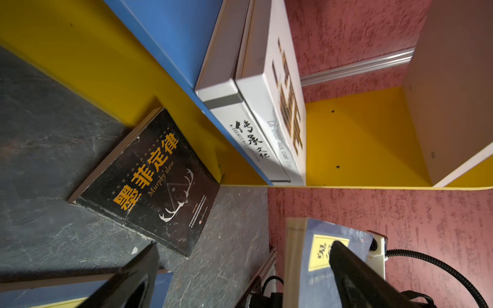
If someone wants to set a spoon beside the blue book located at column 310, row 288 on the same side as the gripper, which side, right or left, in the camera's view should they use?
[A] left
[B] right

A

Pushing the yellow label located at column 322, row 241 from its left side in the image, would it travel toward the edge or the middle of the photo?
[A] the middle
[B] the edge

B

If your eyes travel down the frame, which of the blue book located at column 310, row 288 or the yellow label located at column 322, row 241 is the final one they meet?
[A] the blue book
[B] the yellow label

A

